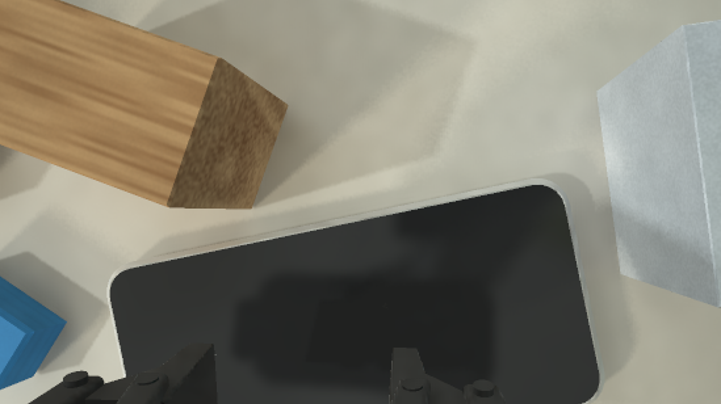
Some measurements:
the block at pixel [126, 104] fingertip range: 8 cm
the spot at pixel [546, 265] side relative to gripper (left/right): right
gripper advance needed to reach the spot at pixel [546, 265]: 2 cm
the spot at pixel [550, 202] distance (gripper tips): 8 cm
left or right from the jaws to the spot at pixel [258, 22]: left
